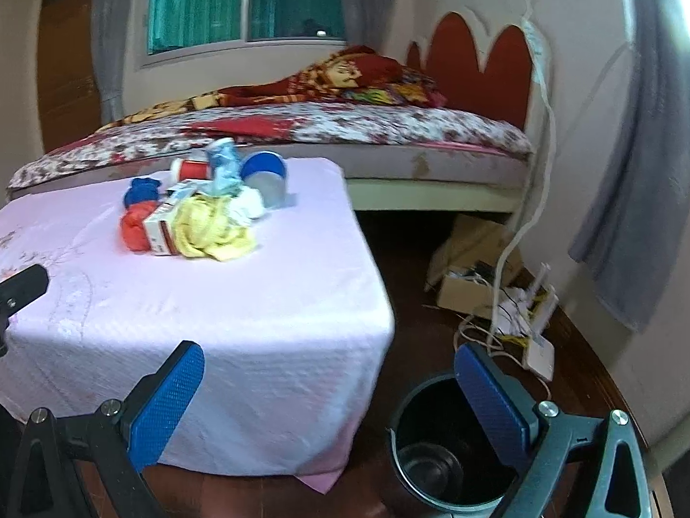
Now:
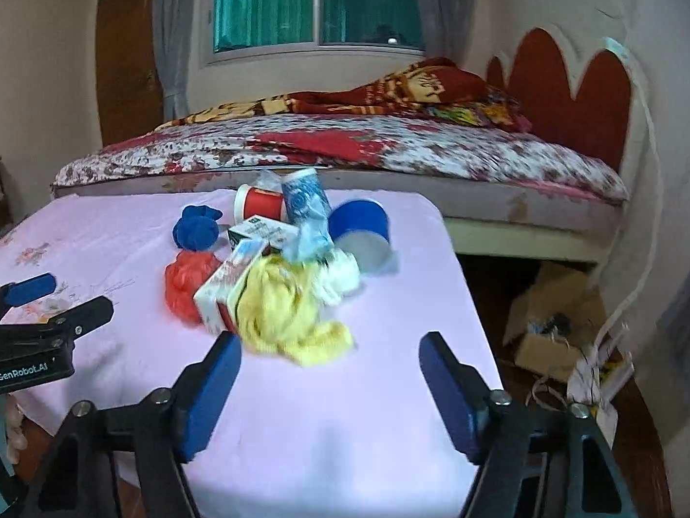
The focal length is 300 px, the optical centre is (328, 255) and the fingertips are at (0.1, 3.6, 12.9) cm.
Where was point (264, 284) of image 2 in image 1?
[191, 206]
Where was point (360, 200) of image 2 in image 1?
[264, 153]
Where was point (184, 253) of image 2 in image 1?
[133, 205]
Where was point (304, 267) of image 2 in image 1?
[219, 197]
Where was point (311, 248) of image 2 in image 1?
[224, 184]
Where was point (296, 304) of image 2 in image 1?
[213, 216]
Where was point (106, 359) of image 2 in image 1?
[77, 285]
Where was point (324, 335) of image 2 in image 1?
[234, 237]
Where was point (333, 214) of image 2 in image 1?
[243, 164]
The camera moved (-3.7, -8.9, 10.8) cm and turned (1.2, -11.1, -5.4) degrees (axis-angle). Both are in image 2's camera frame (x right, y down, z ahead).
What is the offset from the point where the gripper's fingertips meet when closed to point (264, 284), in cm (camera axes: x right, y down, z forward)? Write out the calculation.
Match in image 1: (191, 206)
Lens distortion: too large to triangulate
Estimated depth ≈ 24.8 cm
Right of the camera = (x - centre x) · depth / focal length = (264 - 328) · 24.8 / 300 = -5.3 cm
Down from the camera = (y - centre y) · depth / focal length = (284 - 255) · 24.8 / 300 = 2.4 cm
Offset = (right, down, depth) - fingertips = (-5.3, 2.4, 24.8) - (0.1, 3.6, 12.9) = (-5.4, -1.2, 11.9) cm
Would closing now pinch that exact spot? no
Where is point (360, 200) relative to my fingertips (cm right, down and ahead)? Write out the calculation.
Match in image 1: (264, 153)
Lens distortion: too large to triangulate
Estimated depth ≈ 34.2 cm
Right of the camera = (x - centre x) · depth / focal length = (360 - 328) · 34.2 / 300 = 3.6 cm
Down from the camera = (y - centre y) · depth / focal length = (200 - 255) · 34.2 / 300 = -6.3 cm
Offset = (right, down, depth) - fingertips = (3.6, -6.3, 34.2) - (0.1, 3.6, 12.9) = (3.5, -9.9, 21.3) cm
Would closing now pinch that exact spot? no
